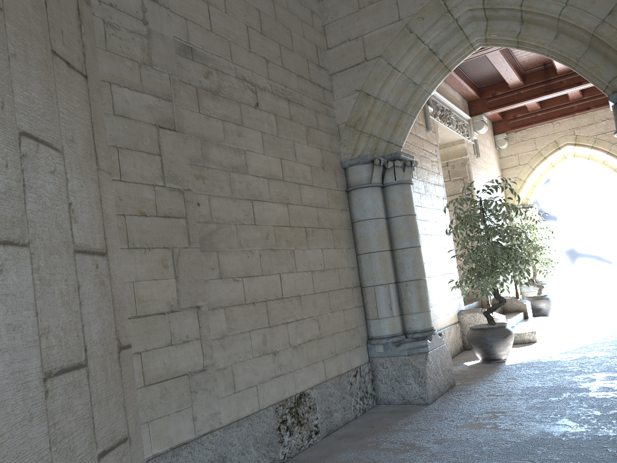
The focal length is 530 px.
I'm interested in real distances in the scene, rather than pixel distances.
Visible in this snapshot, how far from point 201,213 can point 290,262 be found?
2.44 feet

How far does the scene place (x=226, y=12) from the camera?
293 cm

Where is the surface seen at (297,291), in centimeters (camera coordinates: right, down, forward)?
(-6, 20, 311)

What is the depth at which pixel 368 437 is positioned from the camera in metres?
2.98

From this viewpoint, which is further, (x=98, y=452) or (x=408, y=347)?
(x=408, y=347)

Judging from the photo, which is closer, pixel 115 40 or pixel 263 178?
pixel 115 40

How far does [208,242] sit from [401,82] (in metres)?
1.97

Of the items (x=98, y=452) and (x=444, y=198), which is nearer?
(x=98, y=452)

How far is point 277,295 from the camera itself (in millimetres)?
2934

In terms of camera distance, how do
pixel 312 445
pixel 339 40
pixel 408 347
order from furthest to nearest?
pixel 339 40
pixel 408 347
pixel 312 445

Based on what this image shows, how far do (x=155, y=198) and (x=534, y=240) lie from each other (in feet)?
21.8

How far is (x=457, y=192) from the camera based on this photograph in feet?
23.6

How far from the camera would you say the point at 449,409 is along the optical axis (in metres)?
3.33

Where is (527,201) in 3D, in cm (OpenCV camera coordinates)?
(360, -91, 878)

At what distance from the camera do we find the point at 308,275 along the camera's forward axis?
10.6 ft

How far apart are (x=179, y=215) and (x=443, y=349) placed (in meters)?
2.33

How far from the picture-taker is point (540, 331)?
5726 mm

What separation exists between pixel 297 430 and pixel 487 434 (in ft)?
3.23

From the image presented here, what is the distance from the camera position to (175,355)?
2.24 m

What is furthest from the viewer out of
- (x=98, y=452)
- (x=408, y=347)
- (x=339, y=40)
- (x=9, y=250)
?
(x=339, y=40)

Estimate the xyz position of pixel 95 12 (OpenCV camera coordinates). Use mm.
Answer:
(-860, -983, 2156)

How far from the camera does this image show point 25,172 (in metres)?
1.50

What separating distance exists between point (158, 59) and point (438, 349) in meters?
2.64
